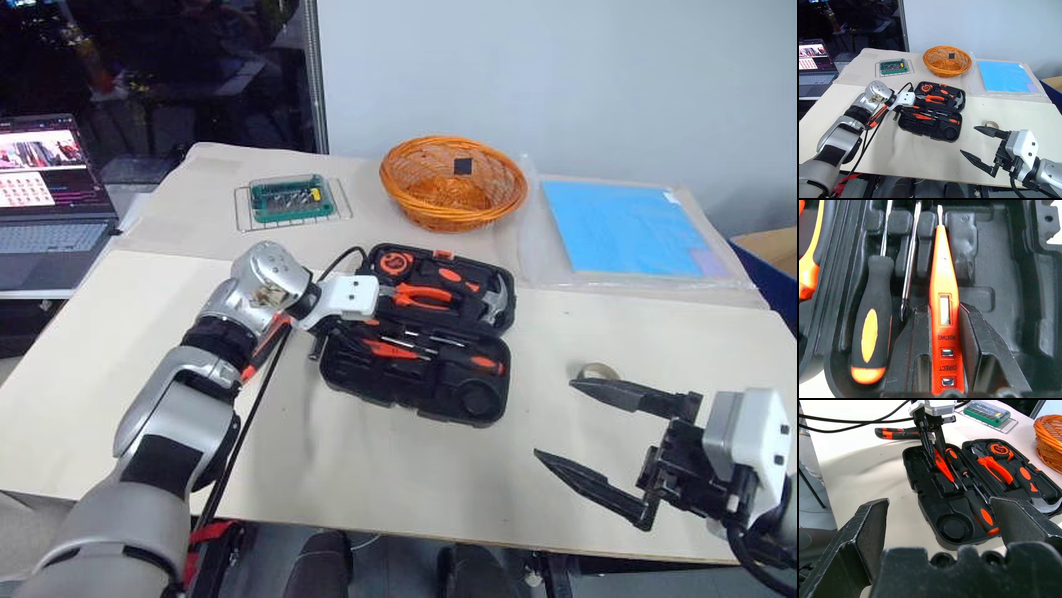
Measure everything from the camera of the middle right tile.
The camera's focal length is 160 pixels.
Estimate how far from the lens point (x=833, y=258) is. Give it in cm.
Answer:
9.9 centimetres
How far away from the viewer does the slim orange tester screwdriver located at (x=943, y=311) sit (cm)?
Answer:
8.6 centimetres
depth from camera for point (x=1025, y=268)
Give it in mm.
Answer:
117 millimetres
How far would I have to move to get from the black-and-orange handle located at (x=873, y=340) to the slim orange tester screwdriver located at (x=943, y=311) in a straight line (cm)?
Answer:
4.5 centimetres
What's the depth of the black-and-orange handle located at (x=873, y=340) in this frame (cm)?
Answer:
9.3 centimetres
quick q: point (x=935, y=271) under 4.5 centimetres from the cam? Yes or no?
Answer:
no
